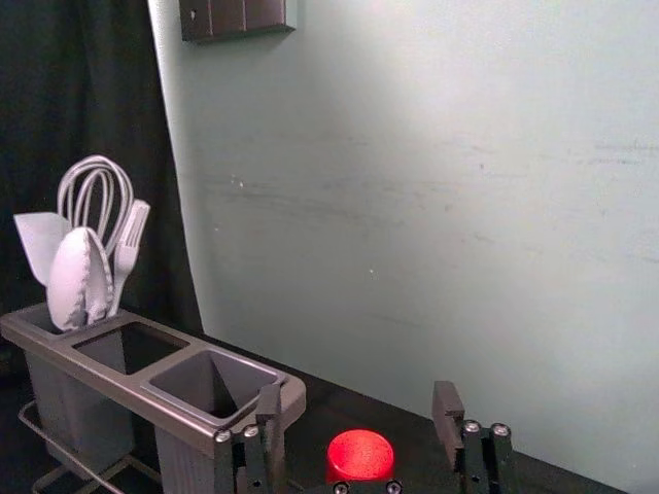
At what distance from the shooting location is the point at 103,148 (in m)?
0.847

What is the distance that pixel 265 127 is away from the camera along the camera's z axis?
817mm

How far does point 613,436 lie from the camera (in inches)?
24.64

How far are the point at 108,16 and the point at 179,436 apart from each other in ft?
2.974

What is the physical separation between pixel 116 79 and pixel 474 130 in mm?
714

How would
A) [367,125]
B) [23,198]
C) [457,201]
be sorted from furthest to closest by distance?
[23,198]
[367,125]
[457,201]

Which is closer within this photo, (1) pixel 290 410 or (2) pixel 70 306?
(1) pixel 290 410

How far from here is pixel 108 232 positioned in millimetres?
892

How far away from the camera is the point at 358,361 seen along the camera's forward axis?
84.2cm

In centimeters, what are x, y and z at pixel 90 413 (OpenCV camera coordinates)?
(-17.2, 11.9, 29.0)

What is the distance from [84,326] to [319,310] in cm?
60.7

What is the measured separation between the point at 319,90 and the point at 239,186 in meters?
0.282

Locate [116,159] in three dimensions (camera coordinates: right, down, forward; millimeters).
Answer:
(-454, -191, 863)

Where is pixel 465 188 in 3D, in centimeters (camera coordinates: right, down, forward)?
(21.9, -9.4, 64.5)

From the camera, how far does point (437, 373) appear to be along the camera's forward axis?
2.477 feet

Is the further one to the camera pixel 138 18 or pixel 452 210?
pixel 138 18

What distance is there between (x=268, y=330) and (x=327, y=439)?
1.842 feet

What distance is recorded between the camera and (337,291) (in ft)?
2.702

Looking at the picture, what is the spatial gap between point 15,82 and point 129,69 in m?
0.201

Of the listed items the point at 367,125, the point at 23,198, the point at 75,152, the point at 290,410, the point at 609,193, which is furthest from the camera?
the point at 75,152

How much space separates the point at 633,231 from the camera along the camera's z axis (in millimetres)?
545

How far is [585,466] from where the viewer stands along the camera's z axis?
2.168 feet

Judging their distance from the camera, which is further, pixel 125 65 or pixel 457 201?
pixel 125 65
